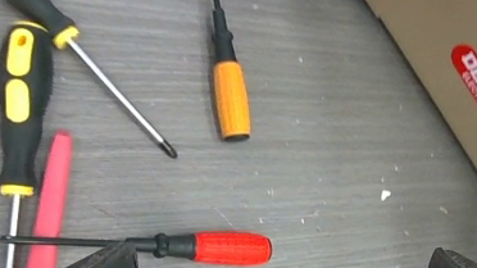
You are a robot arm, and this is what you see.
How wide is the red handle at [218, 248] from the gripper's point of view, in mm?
21 mm
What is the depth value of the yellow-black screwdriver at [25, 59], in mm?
284 mm
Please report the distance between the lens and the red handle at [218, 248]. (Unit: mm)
324 mm
